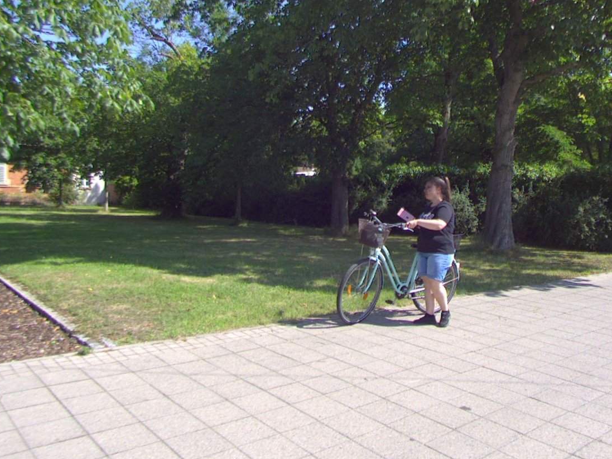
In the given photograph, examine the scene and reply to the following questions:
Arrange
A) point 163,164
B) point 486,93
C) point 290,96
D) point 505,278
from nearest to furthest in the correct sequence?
point 505,278
point 486,93
point 290,96
point 163,164

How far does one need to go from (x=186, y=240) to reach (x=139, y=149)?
378 inches

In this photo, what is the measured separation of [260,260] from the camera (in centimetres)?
1035

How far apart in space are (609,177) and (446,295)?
10.1m

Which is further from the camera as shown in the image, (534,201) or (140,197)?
(140,197)

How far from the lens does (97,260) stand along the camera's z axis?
968 cm

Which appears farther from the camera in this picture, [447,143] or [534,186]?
[447,143]

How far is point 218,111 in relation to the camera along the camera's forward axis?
16.4 meters

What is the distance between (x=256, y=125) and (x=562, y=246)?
9643 millimetres

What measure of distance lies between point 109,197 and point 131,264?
4011cm

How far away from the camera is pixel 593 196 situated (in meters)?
14.9

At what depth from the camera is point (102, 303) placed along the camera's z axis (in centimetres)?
631

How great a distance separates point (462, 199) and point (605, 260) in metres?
5.85

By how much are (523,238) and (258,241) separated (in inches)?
320

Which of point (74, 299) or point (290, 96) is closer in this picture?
point (74, 299)

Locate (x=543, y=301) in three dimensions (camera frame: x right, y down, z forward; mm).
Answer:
(3172, 925, 7328)

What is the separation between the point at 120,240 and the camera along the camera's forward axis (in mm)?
14001

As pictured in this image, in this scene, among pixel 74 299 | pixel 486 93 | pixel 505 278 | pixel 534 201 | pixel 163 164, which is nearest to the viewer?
pixel 74 299

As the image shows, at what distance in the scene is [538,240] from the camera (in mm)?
15774

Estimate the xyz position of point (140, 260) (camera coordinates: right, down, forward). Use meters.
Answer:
(-2.88, 0.51, 9.78)

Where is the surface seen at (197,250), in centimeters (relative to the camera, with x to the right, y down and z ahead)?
(-233, 42, 1205)

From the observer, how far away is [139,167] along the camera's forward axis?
22.6 m

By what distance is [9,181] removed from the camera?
4517 centimetres
